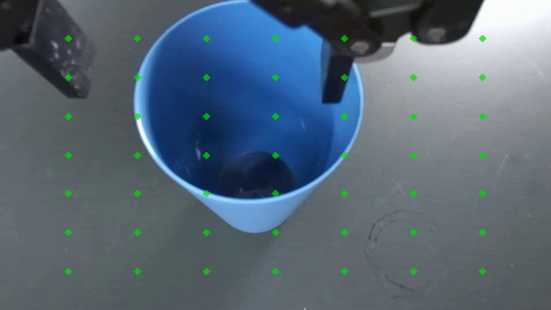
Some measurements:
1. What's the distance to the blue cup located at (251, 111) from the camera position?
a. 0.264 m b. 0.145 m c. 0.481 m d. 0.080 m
a
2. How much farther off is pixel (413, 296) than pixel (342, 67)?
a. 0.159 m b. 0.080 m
a
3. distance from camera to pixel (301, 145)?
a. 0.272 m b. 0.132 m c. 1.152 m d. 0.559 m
a
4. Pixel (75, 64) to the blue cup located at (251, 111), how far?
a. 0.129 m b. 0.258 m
a
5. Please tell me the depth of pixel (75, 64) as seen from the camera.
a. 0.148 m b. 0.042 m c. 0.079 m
a
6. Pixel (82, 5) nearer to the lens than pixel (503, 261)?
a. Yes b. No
b
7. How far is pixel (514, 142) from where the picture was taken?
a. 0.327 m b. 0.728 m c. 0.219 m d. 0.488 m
a
